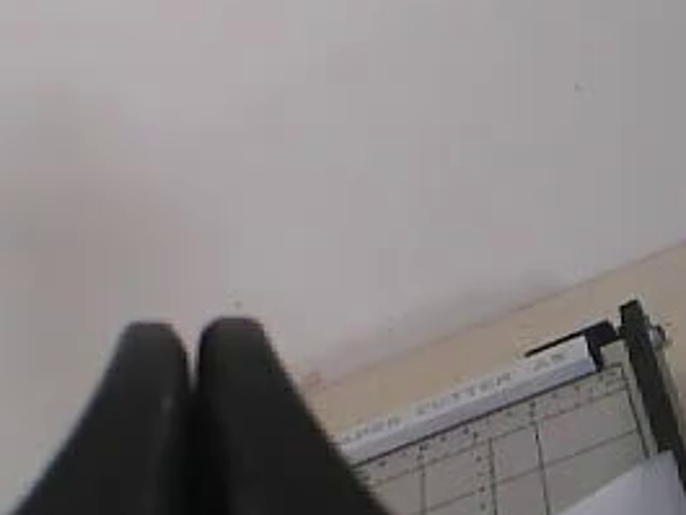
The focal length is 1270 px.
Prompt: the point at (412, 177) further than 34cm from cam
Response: yes

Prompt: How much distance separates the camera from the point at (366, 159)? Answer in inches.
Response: about 27.7in

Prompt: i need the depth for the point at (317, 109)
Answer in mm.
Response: about 694mm

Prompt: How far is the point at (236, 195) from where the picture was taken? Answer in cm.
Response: about 72.1cm

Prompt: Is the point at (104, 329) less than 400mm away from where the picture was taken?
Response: no

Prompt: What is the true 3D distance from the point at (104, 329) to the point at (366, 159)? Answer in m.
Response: about 0.195m

